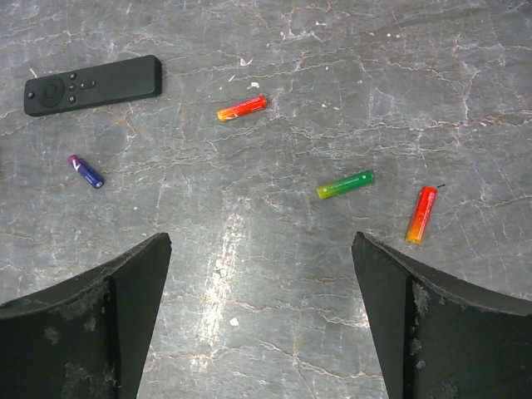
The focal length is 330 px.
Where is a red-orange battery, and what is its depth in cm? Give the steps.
Position in the image: (242, 107)
Edges: (218, 117), (266, 100)
Apparent size = sqrt((266 - 218)^2 + (117 - 100)^2) = 51 px
Real size ≈ 4.4 cm
Distance from the camera = focal length * real size / apparent size = 330 * 4.4 / 51 = 28.5 cm
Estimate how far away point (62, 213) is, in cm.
31.8
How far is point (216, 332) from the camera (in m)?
0.269
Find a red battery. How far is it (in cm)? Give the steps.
Position in the image: (421, 214)
Edges: (412, 242), (430, 186)
Apparent size = sqrt((430 - 412)^2 + (242 - 186)^2) = 59 px
Real size ≈ 4.3 cm
Distance from the camera = focal length * real size / apparent size = 330 * 4.3 / 59 = 24.1 cm
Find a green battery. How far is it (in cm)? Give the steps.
Position in the image: (345, 184)
Edges: (317, 194), (372, 175)
Apparent size = sqrt((372 - 317)^2 + (194 - 175)^2) = 58 px
Real size ≈ 4.4 cm
Distance from the camera = focal length * real size / apparent size = 330 * 4.4 / 58 = 25.0 cm
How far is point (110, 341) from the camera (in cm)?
9.2
